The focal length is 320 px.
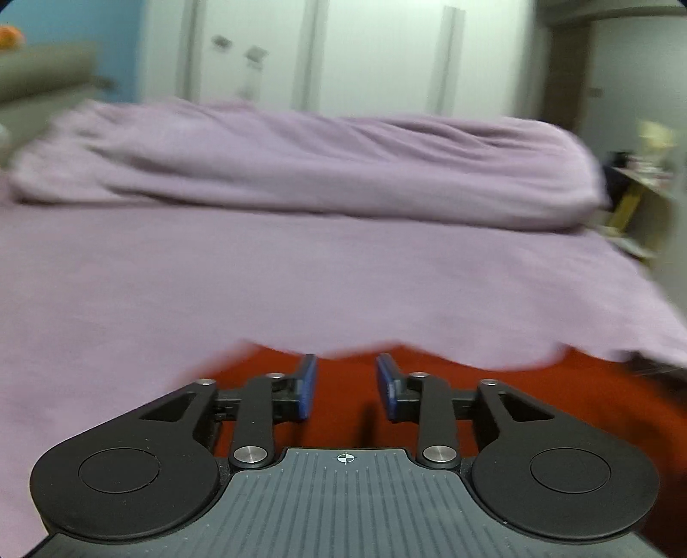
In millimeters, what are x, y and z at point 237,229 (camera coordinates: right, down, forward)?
(-150, -77, 430)

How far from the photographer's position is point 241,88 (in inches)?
63.56

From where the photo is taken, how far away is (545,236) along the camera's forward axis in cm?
54.6

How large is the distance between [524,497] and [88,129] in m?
0.941

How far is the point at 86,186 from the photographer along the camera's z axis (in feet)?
1.565

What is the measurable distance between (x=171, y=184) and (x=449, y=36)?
179.4 cm

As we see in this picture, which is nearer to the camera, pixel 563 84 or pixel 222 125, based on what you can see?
pixel 222 125

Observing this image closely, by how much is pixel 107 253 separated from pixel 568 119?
341.8 centimetres

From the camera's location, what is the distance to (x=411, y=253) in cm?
42.1

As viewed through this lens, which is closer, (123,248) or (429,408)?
(429,408)

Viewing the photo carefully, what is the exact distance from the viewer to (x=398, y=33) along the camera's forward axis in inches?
55.25

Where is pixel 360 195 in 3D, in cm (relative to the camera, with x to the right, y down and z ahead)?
(2.4, -13.9, 49.0)

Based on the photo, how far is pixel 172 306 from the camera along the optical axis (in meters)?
0.282

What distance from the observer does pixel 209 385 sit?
9.1 centimetres

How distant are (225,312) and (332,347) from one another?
4.21 inches

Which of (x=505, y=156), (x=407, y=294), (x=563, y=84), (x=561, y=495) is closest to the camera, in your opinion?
(x=561, y=495)

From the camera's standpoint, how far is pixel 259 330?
27.3 cm

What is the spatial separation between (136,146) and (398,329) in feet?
2.015

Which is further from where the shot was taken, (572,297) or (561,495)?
(572,297)

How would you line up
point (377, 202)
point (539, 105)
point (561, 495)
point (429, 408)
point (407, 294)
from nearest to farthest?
point (561, 495) → point (429, 408) → point (407, 294) → point (377, 202) → point (539, 105)

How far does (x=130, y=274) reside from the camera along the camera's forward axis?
1.035ft

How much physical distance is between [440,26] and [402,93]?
0.511 m

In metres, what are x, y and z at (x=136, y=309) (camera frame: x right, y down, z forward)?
(-0.206, 0.024, 0.271)
